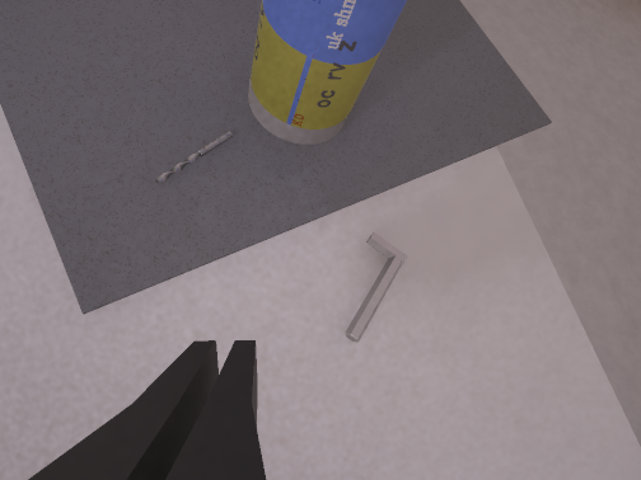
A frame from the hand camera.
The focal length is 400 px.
Quick sanity check: the spot at (x=550, y=335) more than 23 in out from the camera? Write 1 for yes and 0 for no. 0
In this picture, how far from the camera is the hex key near (x=378, y=286)? In inches, please. Answer in a sentence. The camera sees the hex key near (x=378, y=286) at a depth of 8.6 in.
Identify whichever of the spot at (x=350, y=236) and the spot at (x=233, y=15) lies farther from the camera. Answer in a sentence. When the spot at (x=350, y=236) and the spot at (x=233, y=15) are compared by camera distance, the farther is the spot at (x=233, y=15).
